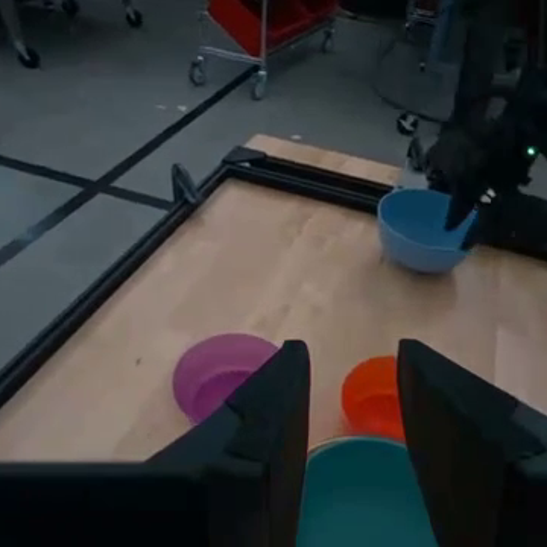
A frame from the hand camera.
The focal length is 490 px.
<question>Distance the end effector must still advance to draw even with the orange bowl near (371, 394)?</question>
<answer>0.355 m</answer>
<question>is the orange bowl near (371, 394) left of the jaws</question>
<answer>No</answer>
